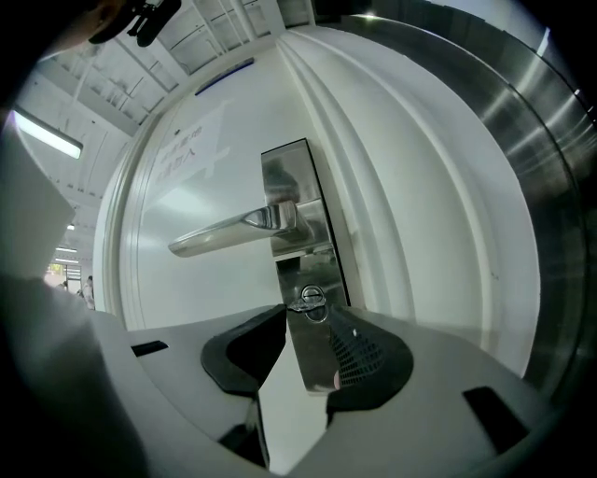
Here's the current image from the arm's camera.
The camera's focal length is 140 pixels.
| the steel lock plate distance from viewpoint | 16cm |
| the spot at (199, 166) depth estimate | 23cm |
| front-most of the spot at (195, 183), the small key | The small key |
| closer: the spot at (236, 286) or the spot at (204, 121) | The spot at (236, 286) |
